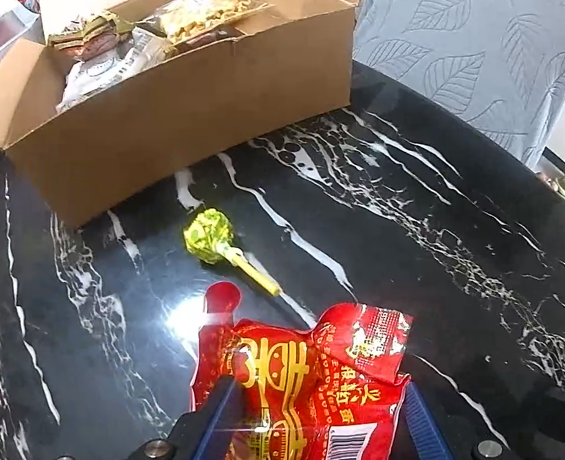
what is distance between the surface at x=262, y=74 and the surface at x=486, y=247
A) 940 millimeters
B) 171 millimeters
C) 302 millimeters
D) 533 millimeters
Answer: B)
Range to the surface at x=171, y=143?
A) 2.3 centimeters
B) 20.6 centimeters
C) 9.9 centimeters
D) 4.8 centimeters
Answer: B)
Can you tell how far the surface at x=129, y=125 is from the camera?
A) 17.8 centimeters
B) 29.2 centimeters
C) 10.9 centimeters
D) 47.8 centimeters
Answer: A)
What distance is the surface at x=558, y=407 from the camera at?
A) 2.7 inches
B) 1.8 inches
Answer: A)
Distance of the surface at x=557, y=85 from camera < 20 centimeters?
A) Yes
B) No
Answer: B)
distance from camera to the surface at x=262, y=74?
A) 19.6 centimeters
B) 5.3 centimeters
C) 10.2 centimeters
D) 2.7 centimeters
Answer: A)
